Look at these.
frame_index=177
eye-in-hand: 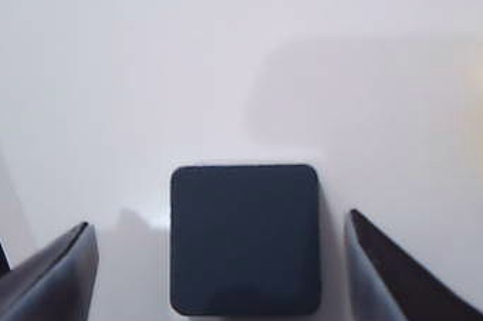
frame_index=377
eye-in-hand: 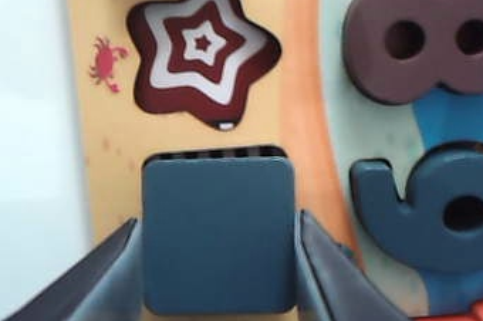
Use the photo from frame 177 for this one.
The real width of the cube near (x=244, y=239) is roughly 1.3 in.
